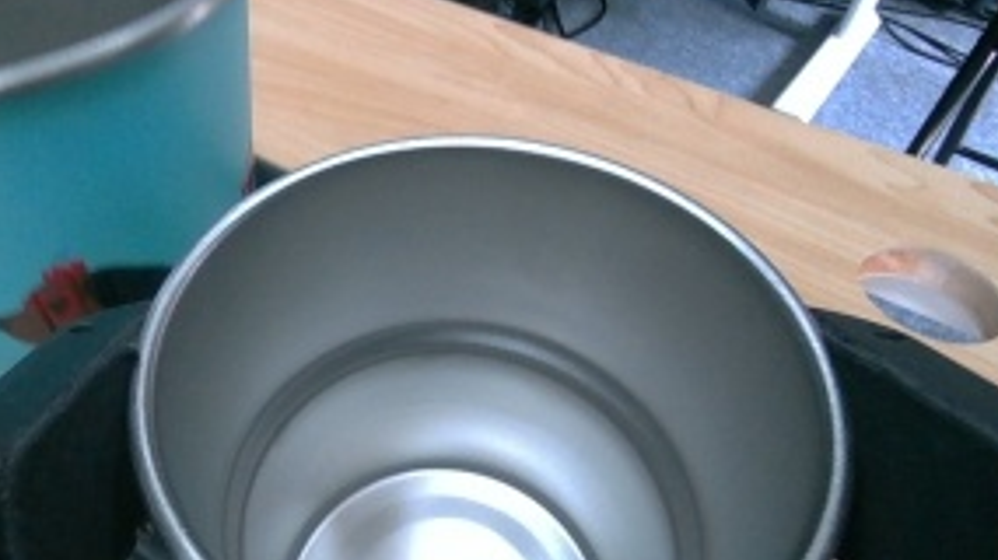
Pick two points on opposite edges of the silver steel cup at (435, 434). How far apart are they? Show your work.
Actual span ≈ 7.1 cm
Edges: (131, 434), (845, 434)
Span in the image = 845 − 131 = 714 px
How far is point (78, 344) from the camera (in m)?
0.08
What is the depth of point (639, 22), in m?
1.68
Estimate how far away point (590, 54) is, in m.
0.40
